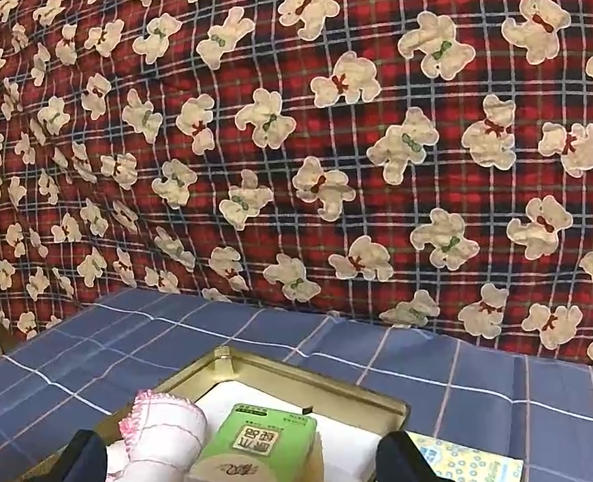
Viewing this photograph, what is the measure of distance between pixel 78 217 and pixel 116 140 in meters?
0.229

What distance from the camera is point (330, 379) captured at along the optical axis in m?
0.337

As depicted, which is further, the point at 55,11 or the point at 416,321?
the point at 55,11

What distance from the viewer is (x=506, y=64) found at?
1.161 feet

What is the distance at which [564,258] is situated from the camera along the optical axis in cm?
39.6

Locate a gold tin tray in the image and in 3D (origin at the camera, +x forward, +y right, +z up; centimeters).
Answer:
[370,400], at (31.4, 6.2, -12.5)

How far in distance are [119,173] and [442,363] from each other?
507mm

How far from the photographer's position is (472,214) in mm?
422

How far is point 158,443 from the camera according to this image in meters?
0.223

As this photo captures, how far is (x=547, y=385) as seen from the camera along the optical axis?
0.375 metres

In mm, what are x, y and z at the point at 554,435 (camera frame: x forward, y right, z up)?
(304, 247, -161)

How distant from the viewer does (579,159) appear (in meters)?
0.357

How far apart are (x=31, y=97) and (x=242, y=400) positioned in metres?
0.640

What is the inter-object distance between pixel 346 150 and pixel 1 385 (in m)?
0.492

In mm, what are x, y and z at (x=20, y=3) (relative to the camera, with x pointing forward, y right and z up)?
(575, -486, 489)

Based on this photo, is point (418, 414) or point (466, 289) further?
point (466, 289)

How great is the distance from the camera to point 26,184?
2.410 feet

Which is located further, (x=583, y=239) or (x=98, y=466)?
(x=583, y=239)
